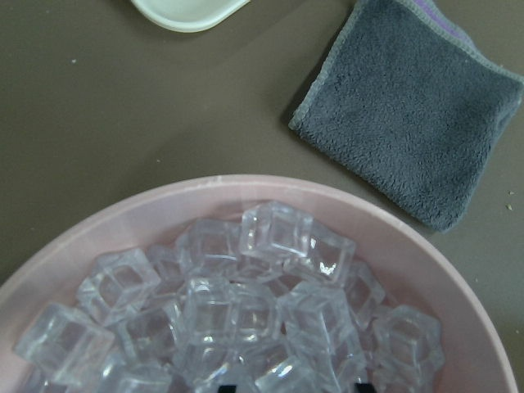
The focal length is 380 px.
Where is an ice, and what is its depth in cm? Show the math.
Location: (123, 278)
Edge pixels: (95, 267), (142, 304)
Size in the image = √((142 − 95)² + (304 − 267)²) = 60 px
Real size ≈ 2.4 cm
Distance = focal length × real size ÷ size in the image = 380 × 2.4 ÷ 60 = 15.2 cm
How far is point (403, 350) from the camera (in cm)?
15.9
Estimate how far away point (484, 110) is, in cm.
24.2
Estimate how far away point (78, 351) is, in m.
0.14
